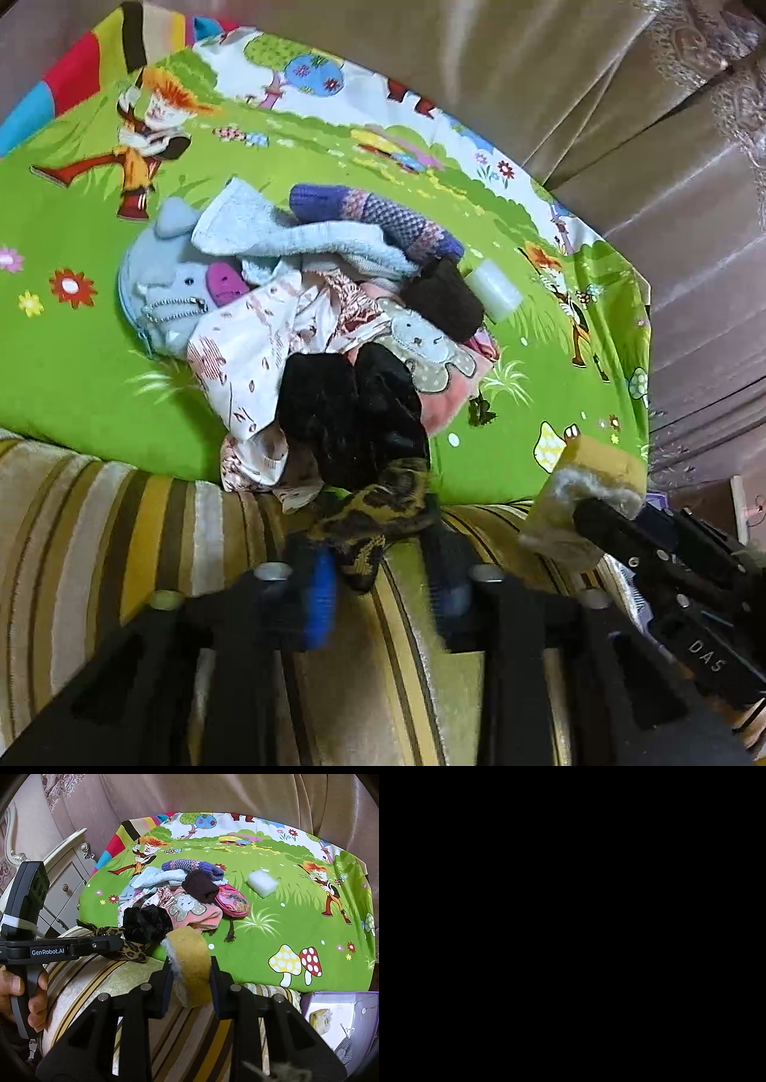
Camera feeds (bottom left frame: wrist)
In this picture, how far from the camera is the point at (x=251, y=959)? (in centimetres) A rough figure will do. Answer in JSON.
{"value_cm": 21}
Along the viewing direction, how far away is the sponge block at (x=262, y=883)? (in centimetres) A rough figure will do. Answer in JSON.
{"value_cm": 27}
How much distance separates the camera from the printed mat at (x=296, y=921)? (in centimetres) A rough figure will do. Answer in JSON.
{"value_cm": 24}
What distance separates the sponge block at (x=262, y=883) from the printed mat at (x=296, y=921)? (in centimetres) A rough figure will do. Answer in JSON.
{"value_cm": 10}
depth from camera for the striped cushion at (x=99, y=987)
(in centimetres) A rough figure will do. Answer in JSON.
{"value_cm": 14}
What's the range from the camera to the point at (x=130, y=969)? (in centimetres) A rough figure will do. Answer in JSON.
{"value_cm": 17}
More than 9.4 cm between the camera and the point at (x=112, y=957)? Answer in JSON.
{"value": true}
